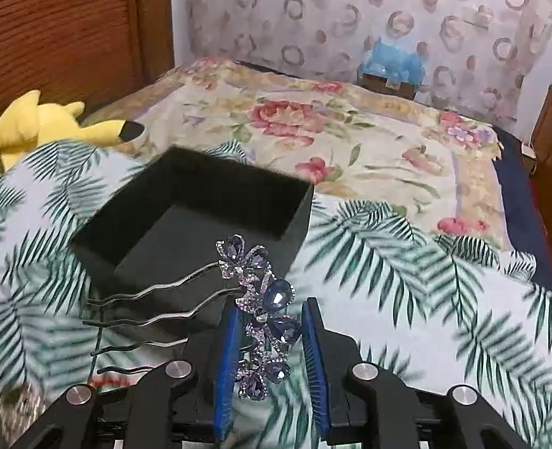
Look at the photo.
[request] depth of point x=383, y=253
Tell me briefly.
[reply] That's 263 mm.
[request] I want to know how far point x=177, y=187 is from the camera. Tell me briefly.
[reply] The camera is 281 mm from point x=177, y=187.
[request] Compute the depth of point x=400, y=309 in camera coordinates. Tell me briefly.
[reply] 225 mm.
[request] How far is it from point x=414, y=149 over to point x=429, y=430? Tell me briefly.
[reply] I get 1016 mm.
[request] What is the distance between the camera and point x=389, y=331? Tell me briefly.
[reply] The depth is 212 mm.
